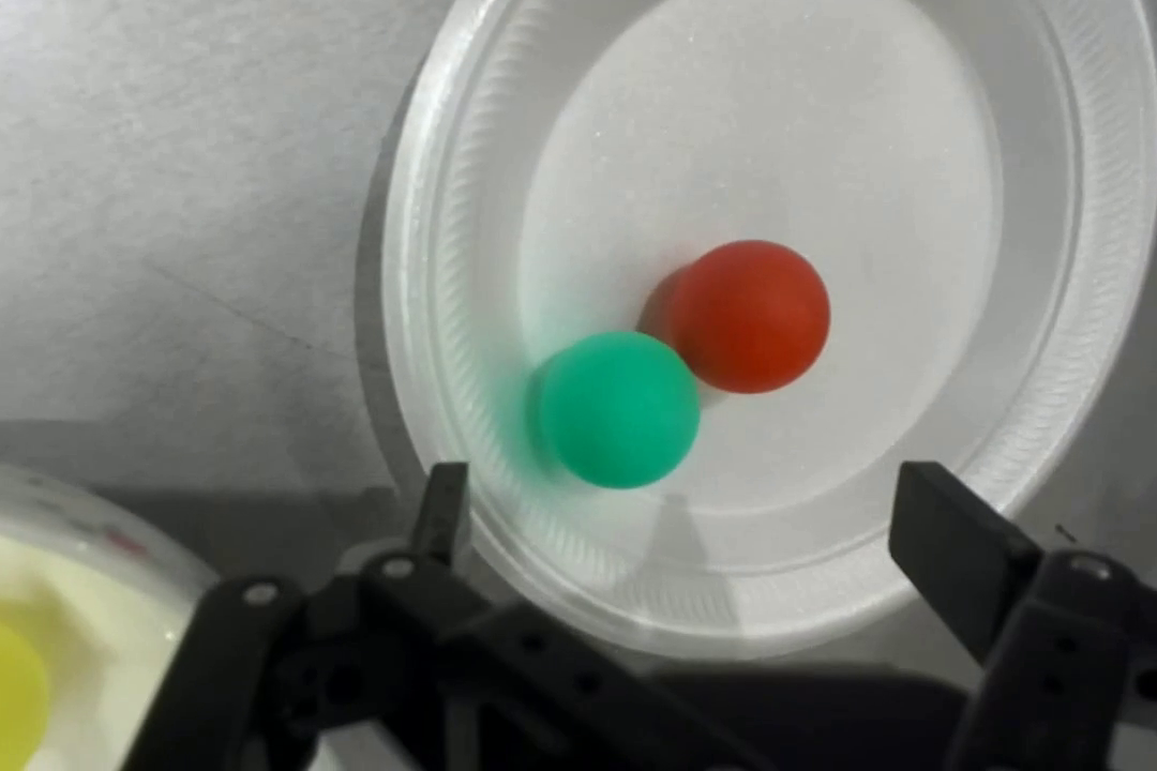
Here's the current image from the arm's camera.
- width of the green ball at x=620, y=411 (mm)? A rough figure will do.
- 46 mm
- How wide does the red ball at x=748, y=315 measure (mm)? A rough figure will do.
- 41 mm
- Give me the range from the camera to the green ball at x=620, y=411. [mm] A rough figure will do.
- 193 mm
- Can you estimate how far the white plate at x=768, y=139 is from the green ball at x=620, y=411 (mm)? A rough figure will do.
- 88 mm
